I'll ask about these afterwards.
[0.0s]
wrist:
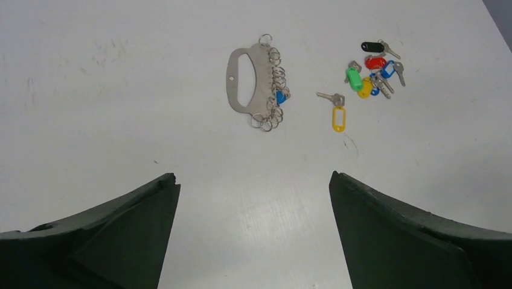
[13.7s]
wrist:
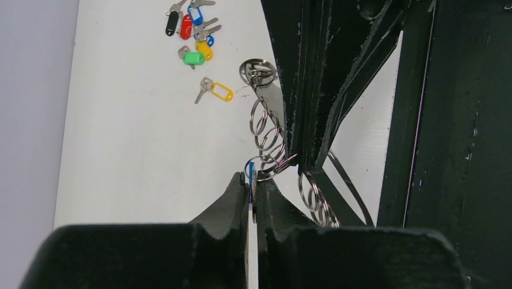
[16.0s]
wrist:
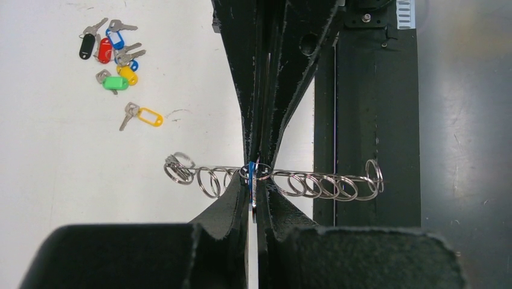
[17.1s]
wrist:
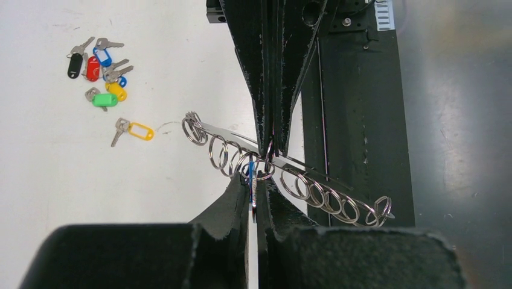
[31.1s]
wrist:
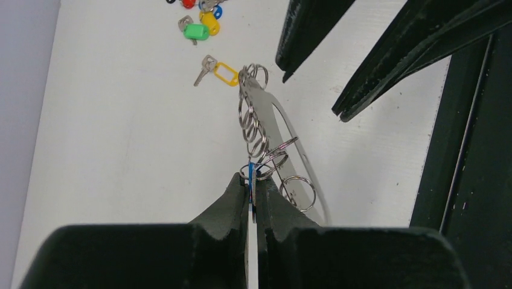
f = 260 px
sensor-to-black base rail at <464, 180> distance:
28.7 cm
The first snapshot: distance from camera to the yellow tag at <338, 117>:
46.1 cm
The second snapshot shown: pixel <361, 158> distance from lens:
38.8 cm
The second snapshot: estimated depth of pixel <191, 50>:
49.7 cm
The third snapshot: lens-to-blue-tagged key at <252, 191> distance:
11.0 cm
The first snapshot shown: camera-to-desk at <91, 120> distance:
38.6 cm
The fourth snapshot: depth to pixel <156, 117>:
45.8 cm
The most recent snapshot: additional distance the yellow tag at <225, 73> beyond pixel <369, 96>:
30.2 cm
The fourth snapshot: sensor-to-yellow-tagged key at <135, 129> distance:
45.6 cm
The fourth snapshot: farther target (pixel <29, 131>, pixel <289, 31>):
Pixel <29, 131>
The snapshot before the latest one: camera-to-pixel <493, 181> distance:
40.9 cm
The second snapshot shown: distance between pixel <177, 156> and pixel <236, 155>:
12.6 cm
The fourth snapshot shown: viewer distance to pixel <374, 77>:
44.0 cm
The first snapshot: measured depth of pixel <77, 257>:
6.5 cm
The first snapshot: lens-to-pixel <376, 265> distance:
9.1 cm
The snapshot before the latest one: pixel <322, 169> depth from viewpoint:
43.1 cm
